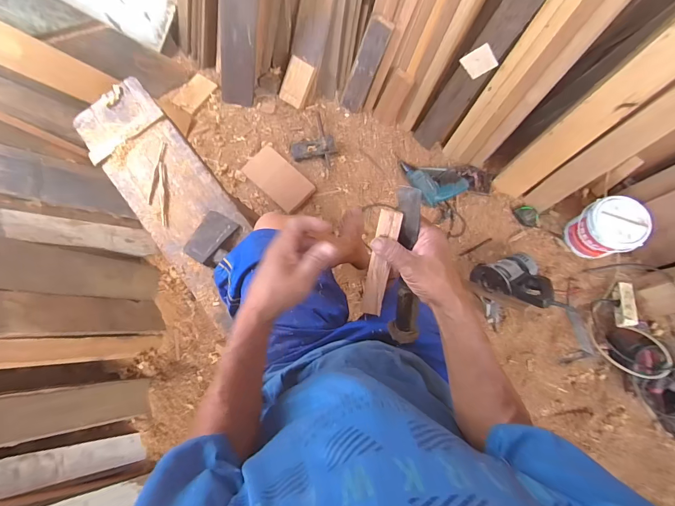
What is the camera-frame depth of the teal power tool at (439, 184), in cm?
134.4
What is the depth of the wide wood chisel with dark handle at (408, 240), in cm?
49.1
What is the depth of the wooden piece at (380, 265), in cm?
47.7
